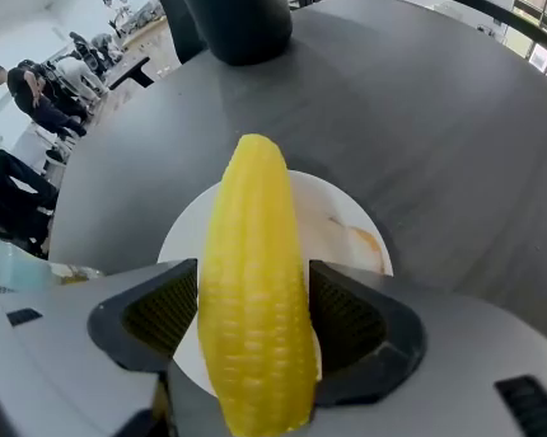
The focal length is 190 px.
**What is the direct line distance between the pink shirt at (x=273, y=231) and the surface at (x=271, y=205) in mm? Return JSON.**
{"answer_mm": null}

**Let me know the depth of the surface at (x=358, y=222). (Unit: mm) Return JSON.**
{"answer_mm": 124}

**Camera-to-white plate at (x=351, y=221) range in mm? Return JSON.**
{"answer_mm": 125}

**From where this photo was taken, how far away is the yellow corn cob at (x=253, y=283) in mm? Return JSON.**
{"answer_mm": 86}

